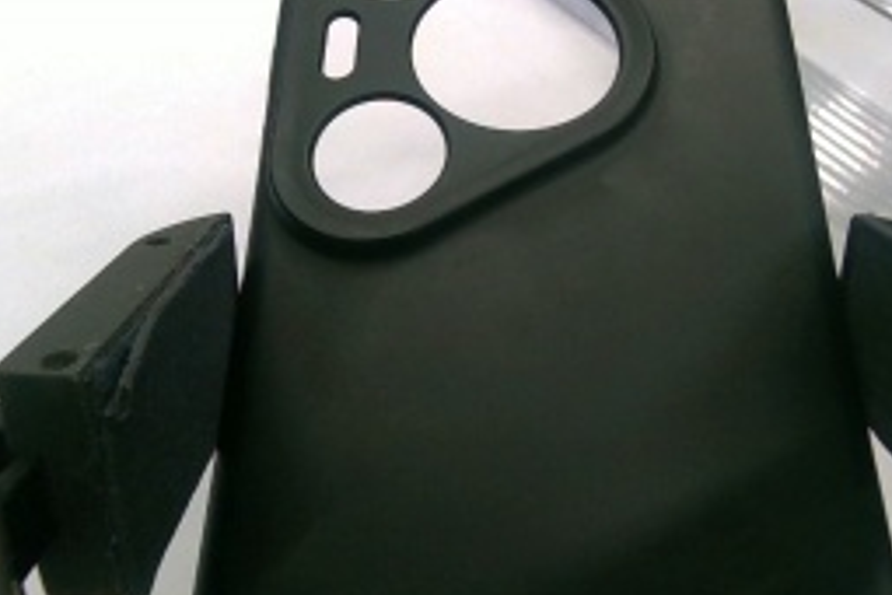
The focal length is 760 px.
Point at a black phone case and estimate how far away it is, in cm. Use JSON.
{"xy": [547, 470], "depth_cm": 7.5}
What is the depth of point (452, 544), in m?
0.073
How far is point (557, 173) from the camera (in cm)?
9.0
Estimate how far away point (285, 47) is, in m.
0.100
